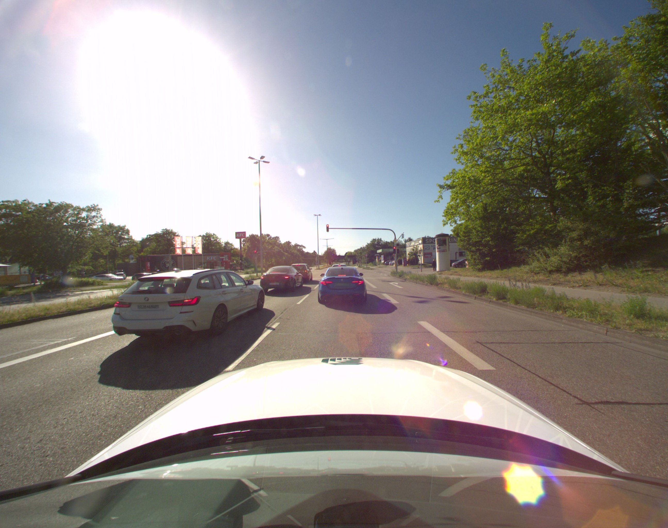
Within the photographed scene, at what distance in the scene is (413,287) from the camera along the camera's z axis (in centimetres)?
1535

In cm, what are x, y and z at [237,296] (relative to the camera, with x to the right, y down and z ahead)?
(-263, 87, 649)

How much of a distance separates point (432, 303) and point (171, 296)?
824cm

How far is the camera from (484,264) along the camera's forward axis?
19.0 m

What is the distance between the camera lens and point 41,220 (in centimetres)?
2114

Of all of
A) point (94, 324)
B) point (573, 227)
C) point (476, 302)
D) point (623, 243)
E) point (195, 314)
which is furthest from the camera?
point (573, 227)

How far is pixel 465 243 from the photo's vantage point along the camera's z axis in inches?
809

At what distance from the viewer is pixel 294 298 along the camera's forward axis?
11.0 meters

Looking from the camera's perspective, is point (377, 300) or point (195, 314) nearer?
point (195, 314)

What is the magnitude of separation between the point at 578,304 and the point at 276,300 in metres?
9.69

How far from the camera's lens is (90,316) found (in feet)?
26.5

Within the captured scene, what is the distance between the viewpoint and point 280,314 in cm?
758

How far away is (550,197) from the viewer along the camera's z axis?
16.1 m

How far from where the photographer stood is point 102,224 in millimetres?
26998

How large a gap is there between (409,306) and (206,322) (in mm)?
6222

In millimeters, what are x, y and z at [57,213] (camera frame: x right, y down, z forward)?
(-26299, -4498, 23348)

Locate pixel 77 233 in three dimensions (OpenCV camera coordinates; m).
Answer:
(-26.17, -2.85, 25.07)

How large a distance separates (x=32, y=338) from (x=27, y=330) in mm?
1436

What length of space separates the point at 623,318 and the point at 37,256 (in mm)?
37283

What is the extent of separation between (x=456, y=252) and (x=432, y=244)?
18.3ft

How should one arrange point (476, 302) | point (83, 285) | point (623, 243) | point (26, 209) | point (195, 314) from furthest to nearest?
point (83, 285) > point (26, 209) > point (623, 243) > point (476, 302) > point (195, 314)

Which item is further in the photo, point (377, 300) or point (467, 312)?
point (377, 300)
